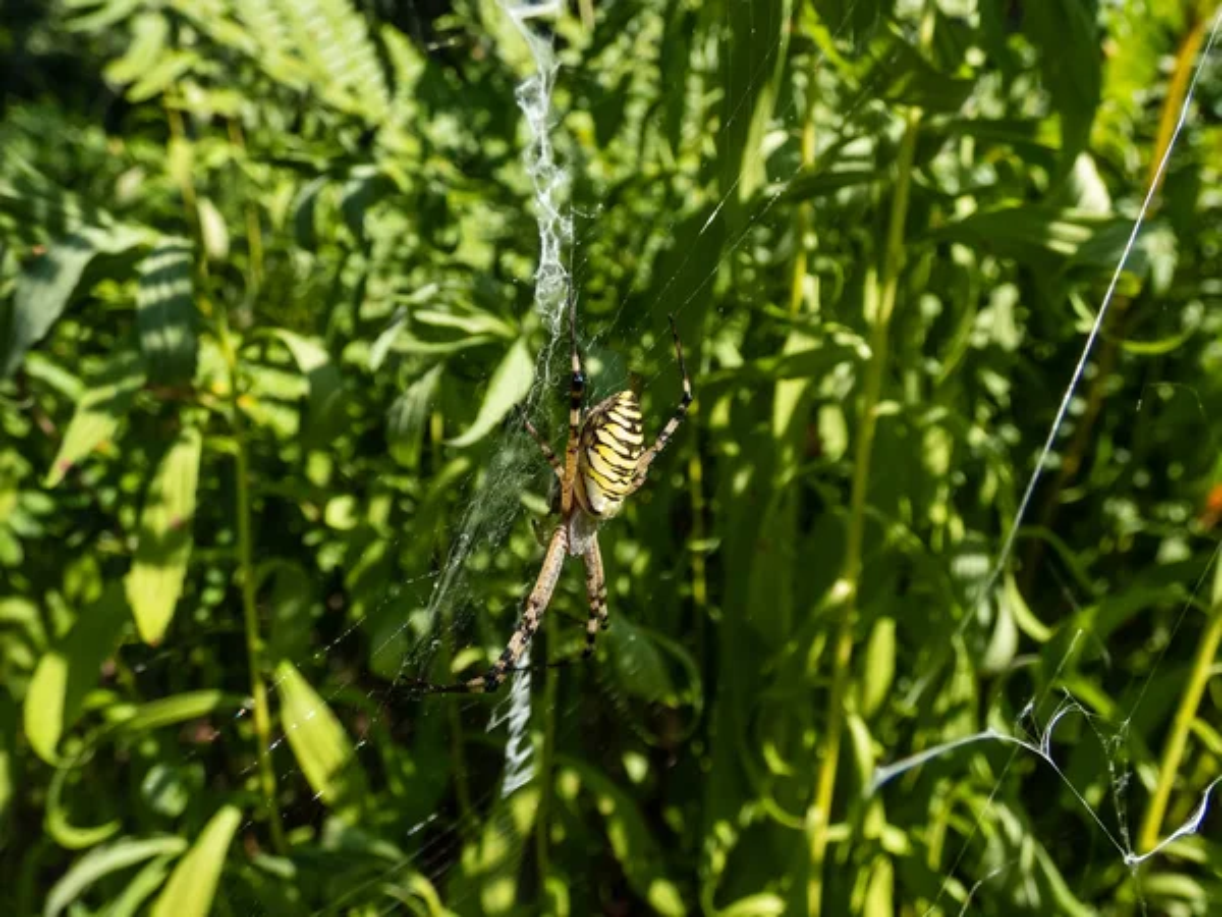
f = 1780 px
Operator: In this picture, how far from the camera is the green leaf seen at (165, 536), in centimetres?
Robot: 40.8 cm.
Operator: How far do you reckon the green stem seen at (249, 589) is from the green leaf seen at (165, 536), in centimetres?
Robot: 2.7 cm.
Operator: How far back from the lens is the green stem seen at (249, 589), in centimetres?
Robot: 42.5 cm.
